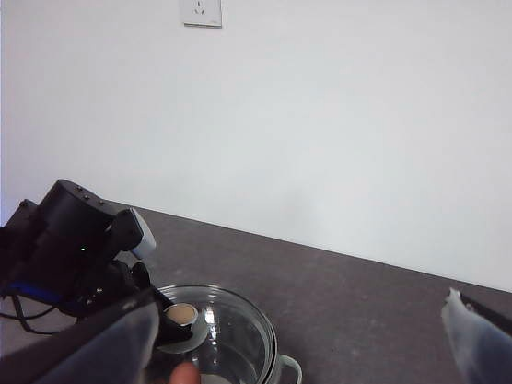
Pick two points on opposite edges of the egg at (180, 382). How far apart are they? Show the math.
Actual span: about 3.9 cm
Edge pixels: (168, 382), (200, 382)
Apparent span = 200 - 168 = 32 px
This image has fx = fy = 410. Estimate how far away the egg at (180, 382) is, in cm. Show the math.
Depth = focal length * actual span / apparent span = 410 * 3.9 / 32 = 50.0 cm
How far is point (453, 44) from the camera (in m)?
0.695
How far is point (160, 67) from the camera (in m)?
0.885
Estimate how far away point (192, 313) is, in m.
0.512
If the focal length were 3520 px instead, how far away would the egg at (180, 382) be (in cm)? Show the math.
Depth = focal length * actual span / apparent span = 3520 * 3.9 / 32 = 429.0 cm
